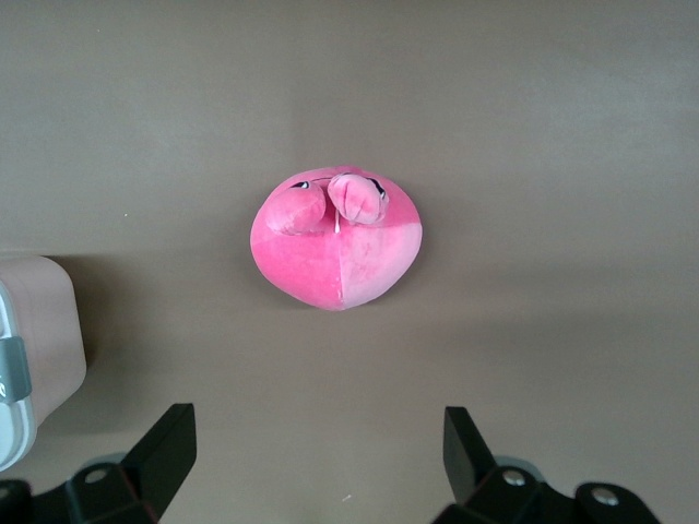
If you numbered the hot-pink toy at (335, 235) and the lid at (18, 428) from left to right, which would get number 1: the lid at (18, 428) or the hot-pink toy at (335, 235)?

The lid

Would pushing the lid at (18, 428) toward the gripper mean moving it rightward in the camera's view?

Yes

